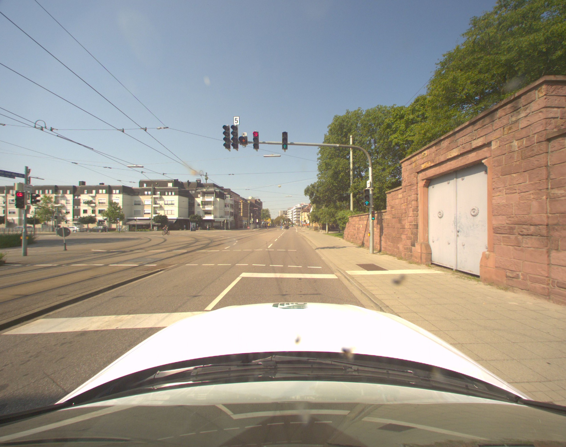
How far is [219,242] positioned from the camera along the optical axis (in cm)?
1907

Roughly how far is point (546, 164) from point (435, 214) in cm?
338

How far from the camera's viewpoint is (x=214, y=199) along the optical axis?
66362 millimetres

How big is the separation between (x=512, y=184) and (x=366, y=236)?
8.92 meters

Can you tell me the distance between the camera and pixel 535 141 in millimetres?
3825

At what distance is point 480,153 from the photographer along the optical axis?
5.06 metres

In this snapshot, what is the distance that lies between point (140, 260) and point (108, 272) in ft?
9.33

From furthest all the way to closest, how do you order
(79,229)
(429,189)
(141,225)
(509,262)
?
1. (141,225)
2. (79,229)
3. (429,189)
4. (509,262)

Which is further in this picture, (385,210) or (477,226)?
(385,210)

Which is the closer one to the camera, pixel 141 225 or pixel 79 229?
pixel 79 229

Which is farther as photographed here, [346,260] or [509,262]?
[346,260]

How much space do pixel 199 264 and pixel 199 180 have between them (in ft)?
235

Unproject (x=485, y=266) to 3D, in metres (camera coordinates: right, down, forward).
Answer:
(4.54, 0.99, 4.85)

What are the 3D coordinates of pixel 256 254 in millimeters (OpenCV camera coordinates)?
(-1581, 1623, 10880)

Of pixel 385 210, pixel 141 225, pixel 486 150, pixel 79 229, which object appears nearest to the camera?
pixel 486 150

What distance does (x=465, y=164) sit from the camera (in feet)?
18.1

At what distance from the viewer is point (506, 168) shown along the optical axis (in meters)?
4.35

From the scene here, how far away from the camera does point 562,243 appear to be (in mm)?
3499

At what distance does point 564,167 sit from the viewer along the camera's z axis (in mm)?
3469

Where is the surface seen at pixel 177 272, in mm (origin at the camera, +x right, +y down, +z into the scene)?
(-3679, 1659, 7101)

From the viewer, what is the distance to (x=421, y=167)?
721cm

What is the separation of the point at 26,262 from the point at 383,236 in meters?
16.2

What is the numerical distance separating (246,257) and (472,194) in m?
8.26
